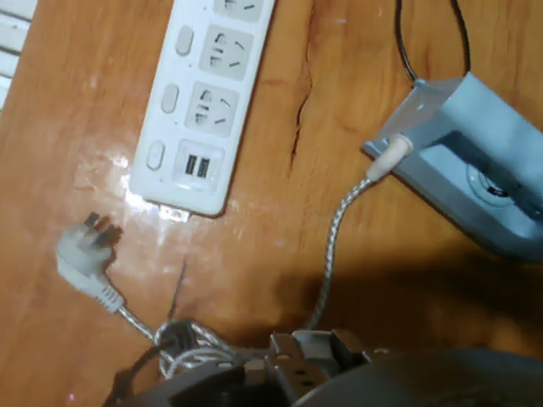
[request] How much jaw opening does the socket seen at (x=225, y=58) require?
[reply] 3.1 cm
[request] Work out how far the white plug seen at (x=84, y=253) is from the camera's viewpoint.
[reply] 35.7 cm
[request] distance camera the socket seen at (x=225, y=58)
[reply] 36.4 cm
